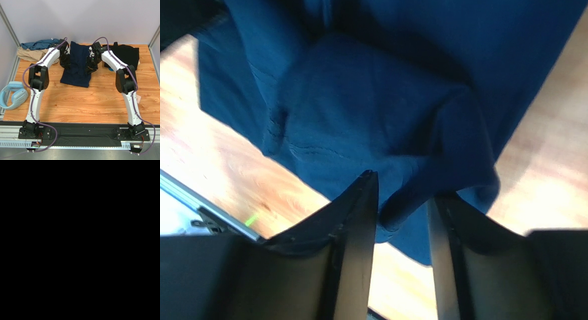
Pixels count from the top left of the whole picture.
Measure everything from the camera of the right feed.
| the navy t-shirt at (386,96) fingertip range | 3.8 centimeters |
